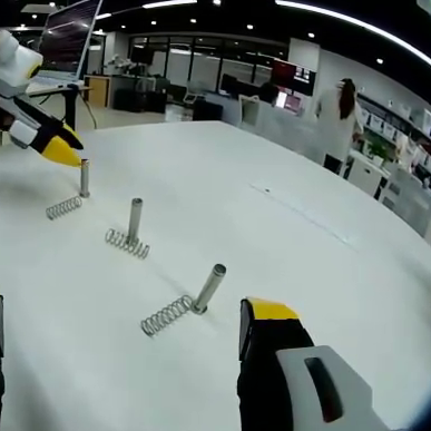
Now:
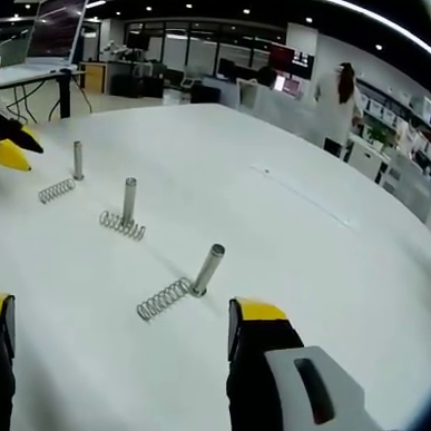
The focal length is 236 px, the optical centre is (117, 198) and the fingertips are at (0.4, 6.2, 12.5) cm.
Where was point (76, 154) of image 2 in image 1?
[83, 171]
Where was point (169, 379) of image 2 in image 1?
[171, 392]
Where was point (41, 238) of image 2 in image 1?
[48, 254]
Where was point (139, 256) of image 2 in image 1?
[143, 274]
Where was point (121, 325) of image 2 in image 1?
[124, 342]
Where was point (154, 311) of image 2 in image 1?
[157, 327]
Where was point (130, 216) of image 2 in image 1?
[135, 235]
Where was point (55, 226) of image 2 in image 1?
[60, 242]
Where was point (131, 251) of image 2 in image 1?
[135, 269]
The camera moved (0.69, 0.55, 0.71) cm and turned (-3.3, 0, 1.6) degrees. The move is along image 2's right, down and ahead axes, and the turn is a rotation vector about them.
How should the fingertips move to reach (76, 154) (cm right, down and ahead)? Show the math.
Match in image 1: (83, 171)
Lens distortion: small
Without the rotation = (83, 171) rotated by (3.3, 0, -1.6) degrees = (82, 158)
Parallax in x = 82 - 76 = 6 px, too small to triangulate
Depth by eye ≈ 32.8 cm
Right of the camera ≈ -5.8 cm
Down from the camera ≈ -6.3 cm
Offset = (right, down, depth) - fingertips = (-5.8, -6.3, 32.8) - (0.4, 6.2, 12.5) = (-6.2, -12.5, 20.3) cm
Between the fingers? no
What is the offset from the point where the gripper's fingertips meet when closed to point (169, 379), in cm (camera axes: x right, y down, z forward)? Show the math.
Match in image 1: (171, 392)
Lens distortion: too large to triangulate
Depth by eye ≈ 13.1 cm
Right of the camera ≈ 3.8 cm
Down from the camera ≈ 13.1 cm
Offset = (right, down, depth) - fingertips = (3.8, 13.1, 13.1) - (0.4, 6.2, 12.5) = (3.4, 6.9, 0.6) cm
Between the fingers? no
